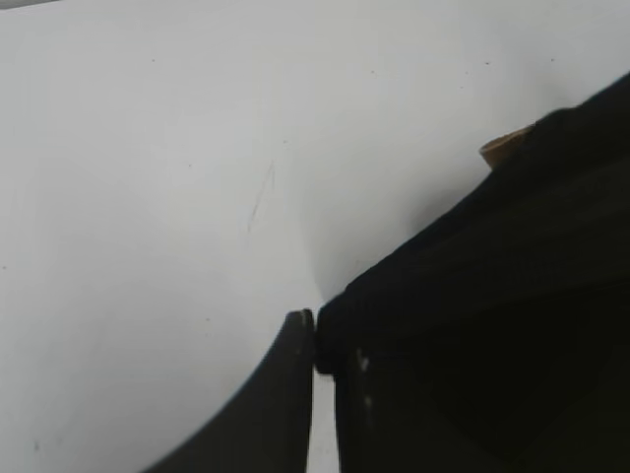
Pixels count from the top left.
Query: From where this photo was taken, how far away is point [148, 193]? Answer in a sentence.
Result: Its depth is about 270 millimeters.
Query: point [599, 27] vs point [206, 140], which is further away
Answer in a sentence.
Result: Point [599, 27] is farther.
Query: Camera distance of point [164, 371]? Tell me briefly.
Result: Roughly 225 millimeters.
Query: I'd like the distance from the camera to point [143, 266]. Answer in a sentence.
Result: The depth is 249 millimeters.
Query: Point [470, 20] closer than 900 millimeters to the lens? (Y/N)
Result: Y
Query: Report the point-to-point distance between point [148, 193] and point [470, 20]. Tell me briefly.
Result: Approximately 272 millimeters.
